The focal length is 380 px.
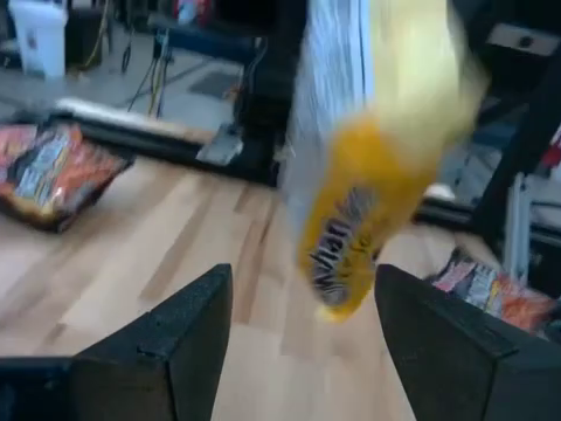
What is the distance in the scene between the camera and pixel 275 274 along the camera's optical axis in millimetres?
395

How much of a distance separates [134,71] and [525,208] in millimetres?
4474

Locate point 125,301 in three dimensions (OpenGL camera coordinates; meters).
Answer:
(-0.134, -0.078, -0.321)

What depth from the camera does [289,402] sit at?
27.1 centimetres

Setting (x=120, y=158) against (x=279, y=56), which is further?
(x=279, y=56)

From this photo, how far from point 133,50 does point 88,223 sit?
5.426 m

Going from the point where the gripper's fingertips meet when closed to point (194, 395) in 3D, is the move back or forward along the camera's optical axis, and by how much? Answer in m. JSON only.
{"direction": "back", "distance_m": 0.037}

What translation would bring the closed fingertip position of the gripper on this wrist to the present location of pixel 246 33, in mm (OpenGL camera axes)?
(-28, 124, -113)

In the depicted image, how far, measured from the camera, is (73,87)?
11.154ft

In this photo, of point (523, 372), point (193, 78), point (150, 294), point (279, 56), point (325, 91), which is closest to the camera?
point (523, 372)

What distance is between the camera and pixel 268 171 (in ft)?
1.868

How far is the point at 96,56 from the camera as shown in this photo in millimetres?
3974

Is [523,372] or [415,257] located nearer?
[523,372]

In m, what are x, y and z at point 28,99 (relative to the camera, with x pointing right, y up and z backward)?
(-2.006, 0.879, -2.939)

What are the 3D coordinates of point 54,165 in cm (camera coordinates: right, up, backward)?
(-24.4, 4.8, -39.9)

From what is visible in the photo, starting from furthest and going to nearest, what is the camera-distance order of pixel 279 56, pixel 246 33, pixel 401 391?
1. pixel 279 56
2. pixel 401 391
3. pixel 246 33

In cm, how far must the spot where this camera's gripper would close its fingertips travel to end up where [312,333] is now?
24.2

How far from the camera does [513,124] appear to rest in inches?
19.47

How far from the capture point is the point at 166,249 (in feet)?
1.291

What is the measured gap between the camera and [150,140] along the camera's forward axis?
593mm

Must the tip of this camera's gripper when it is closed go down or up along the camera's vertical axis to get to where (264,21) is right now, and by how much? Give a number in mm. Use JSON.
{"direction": "up", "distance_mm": 130}

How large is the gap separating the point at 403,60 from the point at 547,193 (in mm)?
3939

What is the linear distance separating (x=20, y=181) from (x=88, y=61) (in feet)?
13.750

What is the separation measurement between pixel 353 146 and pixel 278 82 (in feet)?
1.490

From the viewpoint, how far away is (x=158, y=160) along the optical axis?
572 millimetres

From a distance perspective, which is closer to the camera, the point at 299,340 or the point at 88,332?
the point at 88,332

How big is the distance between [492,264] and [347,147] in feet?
1.691
